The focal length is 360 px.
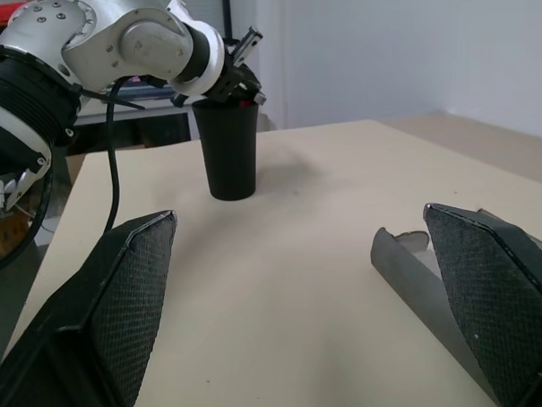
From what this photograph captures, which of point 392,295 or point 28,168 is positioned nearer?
point 28,168

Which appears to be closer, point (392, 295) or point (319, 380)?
point (319, 380)

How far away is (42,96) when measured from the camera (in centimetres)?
21.4

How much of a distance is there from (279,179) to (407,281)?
25.8cm

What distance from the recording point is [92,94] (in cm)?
24.9

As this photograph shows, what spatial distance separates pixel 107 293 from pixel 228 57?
31.7 cm

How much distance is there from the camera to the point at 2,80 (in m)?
0.203

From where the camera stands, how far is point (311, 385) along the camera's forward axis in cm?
20.9

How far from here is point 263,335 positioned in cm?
24.6

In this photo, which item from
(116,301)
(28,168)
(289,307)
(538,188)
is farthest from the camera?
(538,188)

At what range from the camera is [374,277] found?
29.7 cm

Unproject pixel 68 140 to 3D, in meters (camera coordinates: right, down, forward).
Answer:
(-0.142, -0.044, 0.243)

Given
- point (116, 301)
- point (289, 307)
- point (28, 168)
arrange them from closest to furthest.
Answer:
point (116, 301) → point (28, 168) → point (289, 307)

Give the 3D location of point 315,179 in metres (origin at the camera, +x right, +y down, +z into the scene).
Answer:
(0.061, -0.033, 0.483)

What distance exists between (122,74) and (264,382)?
0.237m

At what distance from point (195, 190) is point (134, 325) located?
40.5 centimetres

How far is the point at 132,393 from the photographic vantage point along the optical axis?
69 mm

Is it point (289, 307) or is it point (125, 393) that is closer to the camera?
point (125, 393)

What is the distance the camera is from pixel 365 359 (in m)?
0.225

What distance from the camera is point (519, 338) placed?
64 millimetres

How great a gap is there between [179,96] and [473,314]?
33.8 cm

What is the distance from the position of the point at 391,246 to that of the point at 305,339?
99 millimetres

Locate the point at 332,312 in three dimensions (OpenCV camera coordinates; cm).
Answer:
(4.6, 8.1, 26.3)
